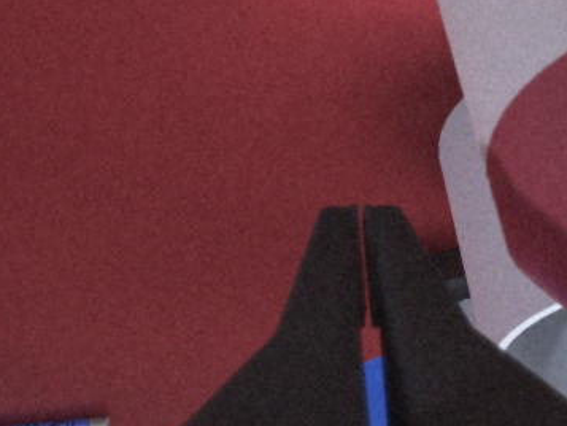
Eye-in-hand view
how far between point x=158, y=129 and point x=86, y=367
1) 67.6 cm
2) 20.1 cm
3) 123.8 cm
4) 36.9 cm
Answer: 2) 20.1 cm
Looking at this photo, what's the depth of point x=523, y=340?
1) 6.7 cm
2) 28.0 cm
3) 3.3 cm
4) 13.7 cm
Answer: 2) 28.0 cm
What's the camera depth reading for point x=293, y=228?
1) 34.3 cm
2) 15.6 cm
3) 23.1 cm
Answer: 1) 34.3 cm
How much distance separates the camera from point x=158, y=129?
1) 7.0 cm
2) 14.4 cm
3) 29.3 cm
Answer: 3) 29.3 cm
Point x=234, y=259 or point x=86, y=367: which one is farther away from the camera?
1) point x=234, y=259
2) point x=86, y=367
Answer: 2) point x=86, y=367
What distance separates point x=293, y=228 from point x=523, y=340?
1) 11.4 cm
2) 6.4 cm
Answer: 1) 11.4 cm
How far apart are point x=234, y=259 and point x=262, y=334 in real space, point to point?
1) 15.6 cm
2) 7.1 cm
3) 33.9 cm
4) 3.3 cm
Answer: 2) 7.1 cm
